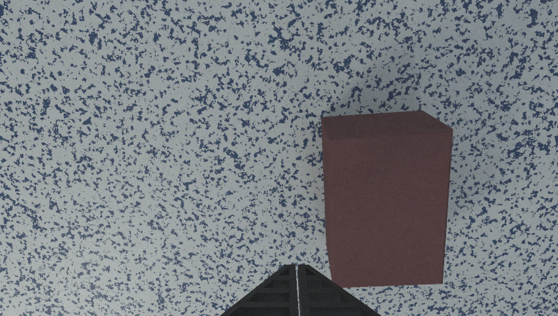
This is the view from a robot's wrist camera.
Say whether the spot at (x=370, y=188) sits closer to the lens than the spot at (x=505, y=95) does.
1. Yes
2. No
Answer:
1
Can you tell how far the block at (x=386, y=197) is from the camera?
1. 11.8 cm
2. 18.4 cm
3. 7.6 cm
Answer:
2
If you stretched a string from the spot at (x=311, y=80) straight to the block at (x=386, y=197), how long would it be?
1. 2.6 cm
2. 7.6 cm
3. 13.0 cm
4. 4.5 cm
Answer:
2
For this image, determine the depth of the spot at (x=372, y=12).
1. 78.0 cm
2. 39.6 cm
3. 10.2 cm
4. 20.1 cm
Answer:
4
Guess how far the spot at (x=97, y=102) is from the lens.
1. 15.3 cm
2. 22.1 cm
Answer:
2
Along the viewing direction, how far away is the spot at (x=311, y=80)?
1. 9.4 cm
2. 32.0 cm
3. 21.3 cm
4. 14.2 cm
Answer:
3
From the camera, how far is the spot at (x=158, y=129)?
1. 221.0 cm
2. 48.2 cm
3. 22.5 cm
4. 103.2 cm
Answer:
3
